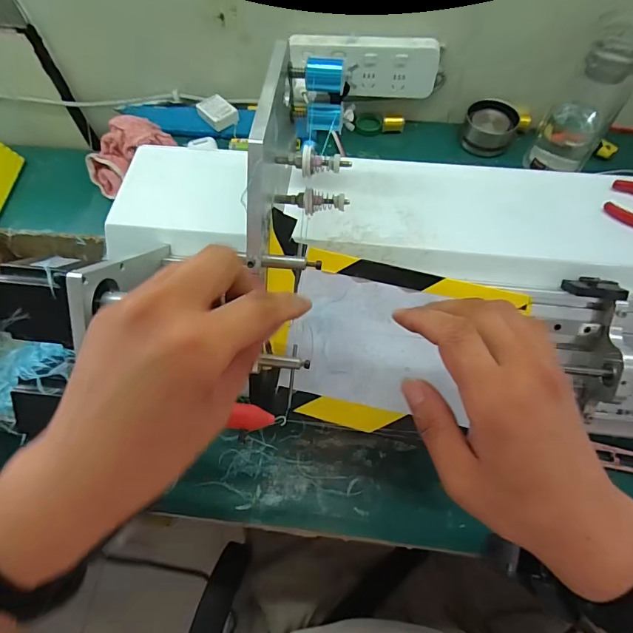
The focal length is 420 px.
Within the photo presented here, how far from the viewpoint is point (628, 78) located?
1.589ft

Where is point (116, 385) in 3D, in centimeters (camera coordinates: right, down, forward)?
(-9.6, 3.3, 20.0)

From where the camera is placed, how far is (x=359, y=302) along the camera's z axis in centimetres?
36.0

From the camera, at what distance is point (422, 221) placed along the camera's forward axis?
0.40 metres

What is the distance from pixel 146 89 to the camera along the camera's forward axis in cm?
69.0

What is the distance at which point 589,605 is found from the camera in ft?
0.78

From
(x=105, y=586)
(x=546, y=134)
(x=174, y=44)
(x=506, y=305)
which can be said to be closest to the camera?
(x=506, y=305)

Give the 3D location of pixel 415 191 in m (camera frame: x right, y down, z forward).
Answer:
(0.099, -0.123, 0.414)

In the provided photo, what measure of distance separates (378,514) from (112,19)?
748mm

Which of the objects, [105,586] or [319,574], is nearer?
[319,574]

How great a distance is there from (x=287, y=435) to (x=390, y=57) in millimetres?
506

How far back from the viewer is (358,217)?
0.40 meters

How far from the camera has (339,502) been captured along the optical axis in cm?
40.1

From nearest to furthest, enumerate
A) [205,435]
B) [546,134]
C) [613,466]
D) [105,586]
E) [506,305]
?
[205,435]
[506,305]
[613,466]
[546,134]
[105,586]

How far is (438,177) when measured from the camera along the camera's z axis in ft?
1.38

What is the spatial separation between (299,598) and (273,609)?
31 millimetres

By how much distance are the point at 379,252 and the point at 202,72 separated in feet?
1.53

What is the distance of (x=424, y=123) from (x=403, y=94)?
0.07 metres

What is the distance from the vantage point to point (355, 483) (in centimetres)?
41.3

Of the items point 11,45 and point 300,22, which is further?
point 11,45

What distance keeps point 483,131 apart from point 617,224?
0.923 feet

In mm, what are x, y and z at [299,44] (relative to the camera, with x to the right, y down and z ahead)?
(-22, -364, 561)

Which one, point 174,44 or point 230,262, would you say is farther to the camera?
point 174,44
